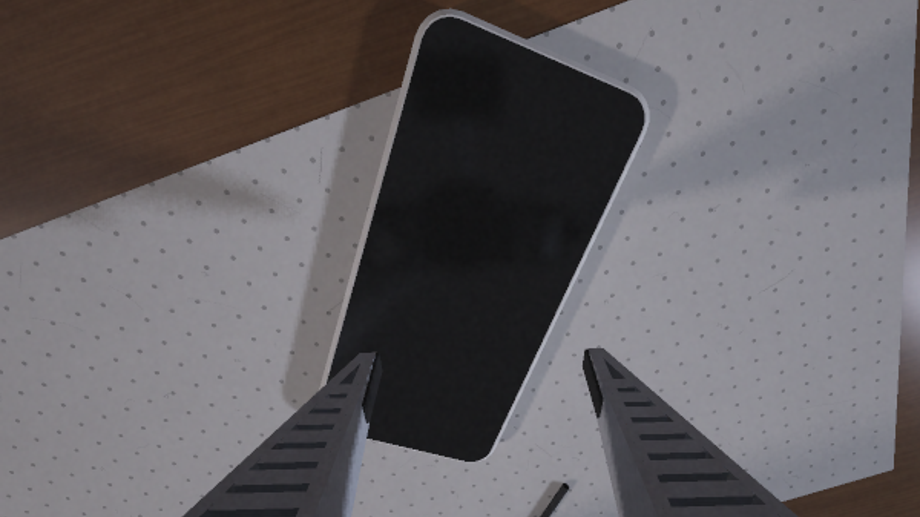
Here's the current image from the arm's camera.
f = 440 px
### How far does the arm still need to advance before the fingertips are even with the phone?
About 4.3 centimeters.

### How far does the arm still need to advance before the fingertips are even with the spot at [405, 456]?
About 3.2 centimeters.

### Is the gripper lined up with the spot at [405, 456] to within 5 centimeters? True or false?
False.

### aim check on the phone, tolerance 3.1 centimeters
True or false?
True.

